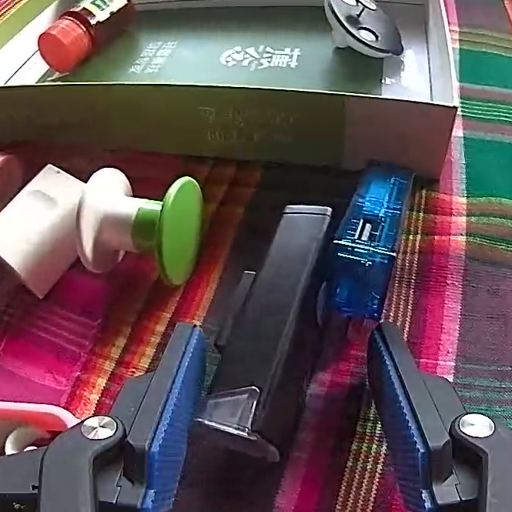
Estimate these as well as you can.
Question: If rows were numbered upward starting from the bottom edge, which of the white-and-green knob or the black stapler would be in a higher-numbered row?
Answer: the white-and-green knob

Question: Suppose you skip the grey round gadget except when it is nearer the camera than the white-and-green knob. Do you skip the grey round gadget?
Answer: yes

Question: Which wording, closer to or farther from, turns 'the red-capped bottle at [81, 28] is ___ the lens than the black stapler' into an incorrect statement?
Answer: closer to

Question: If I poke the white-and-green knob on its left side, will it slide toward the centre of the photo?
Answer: yes

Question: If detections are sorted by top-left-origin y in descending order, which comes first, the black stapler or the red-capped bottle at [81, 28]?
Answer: the black stapler

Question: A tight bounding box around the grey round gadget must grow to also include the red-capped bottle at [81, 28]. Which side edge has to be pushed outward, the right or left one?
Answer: left

